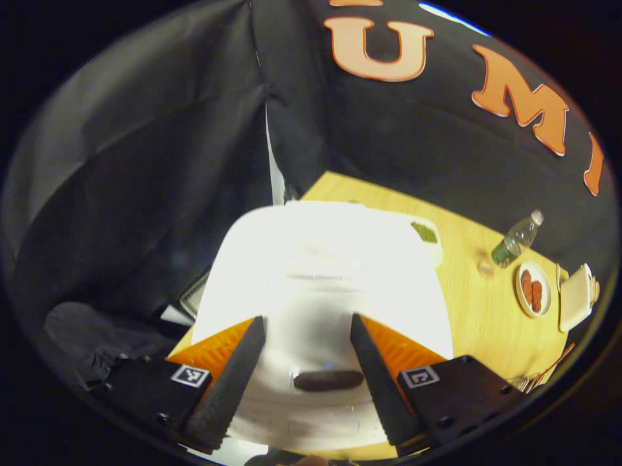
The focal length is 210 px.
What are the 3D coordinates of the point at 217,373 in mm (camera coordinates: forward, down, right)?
(68, 75, -44)

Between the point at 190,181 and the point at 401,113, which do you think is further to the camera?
the point at 190,181

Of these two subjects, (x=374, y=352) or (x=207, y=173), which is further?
(x=207, y=173)

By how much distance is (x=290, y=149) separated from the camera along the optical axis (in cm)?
80.0

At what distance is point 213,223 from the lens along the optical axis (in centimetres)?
74.0

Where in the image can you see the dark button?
[328, 380]

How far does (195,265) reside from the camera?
0.730 metres

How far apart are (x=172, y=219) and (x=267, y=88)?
0.637 meters

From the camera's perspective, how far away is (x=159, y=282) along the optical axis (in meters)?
0.578

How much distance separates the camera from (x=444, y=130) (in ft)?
1.378

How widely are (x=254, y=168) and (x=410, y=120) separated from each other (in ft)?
2.080

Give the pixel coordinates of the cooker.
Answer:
(314, 272)

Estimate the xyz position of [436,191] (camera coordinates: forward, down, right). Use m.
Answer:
(0.579, -0.154, 0.412)

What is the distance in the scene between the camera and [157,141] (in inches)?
15.44

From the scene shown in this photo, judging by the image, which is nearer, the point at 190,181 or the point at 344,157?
the point at 190,181

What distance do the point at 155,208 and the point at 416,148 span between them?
0.809 metres

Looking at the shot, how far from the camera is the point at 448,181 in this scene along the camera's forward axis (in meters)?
0.524

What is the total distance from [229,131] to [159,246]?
1.640 feet

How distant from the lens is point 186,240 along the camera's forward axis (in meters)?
0.644

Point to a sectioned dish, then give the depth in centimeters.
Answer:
(428, 234), 46.4 centimeters
